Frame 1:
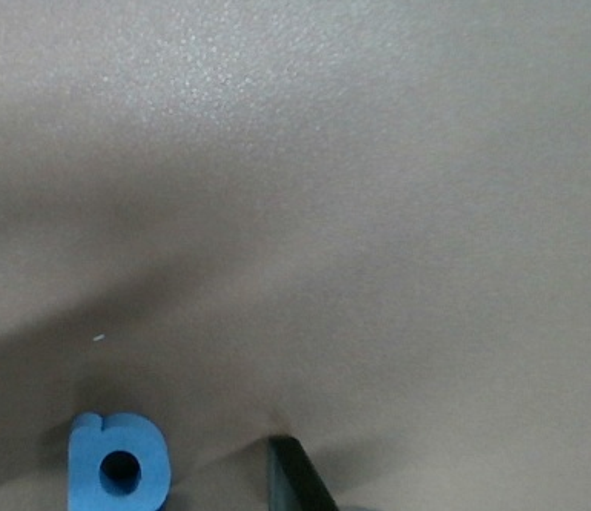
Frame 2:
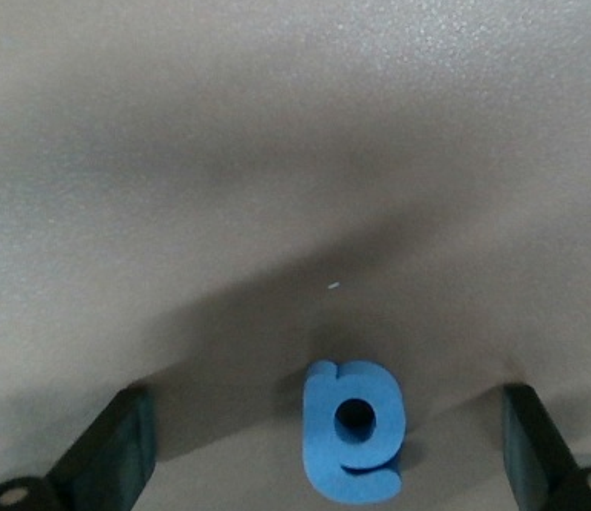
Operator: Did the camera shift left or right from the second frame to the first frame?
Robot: Right
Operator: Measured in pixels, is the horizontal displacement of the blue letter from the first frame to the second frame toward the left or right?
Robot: Right
